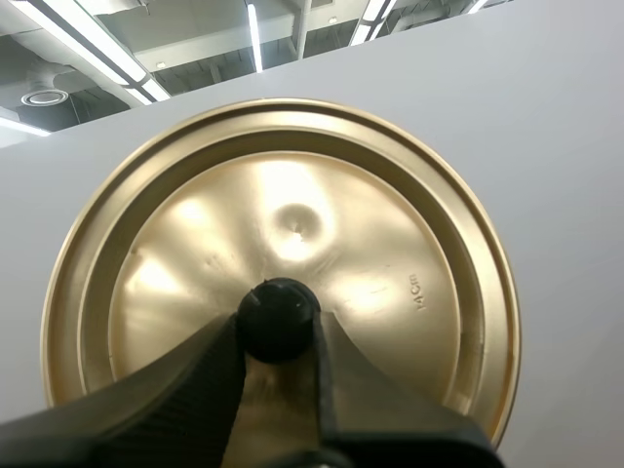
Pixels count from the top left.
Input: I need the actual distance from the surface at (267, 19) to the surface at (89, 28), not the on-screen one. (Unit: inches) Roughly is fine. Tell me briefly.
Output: distance from the surface at (267, 19) to the surface at (89, 28) is roughly 54 inches
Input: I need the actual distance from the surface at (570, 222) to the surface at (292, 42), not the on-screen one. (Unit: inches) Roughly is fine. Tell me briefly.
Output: distance from the surface at (570, 222) to the surface at (292, 42) is roughly 131 inches
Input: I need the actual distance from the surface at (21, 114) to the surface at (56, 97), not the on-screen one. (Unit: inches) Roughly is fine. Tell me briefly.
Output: distance from the surface at (21, 114) to the surface at (56, 97) is roughly 10 inches
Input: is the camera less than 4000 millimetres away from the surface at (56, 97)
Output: Yes.
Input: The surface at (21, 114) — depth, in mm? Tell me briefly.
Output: Seen from the camera, the surface at (21, 114) lies at a depth of 2161 millimetres.
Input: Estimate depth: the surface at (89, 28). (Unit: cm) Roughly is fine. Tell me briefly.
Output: The z-distance from the camera to the surface at (89, 28) is 179 centimetres.
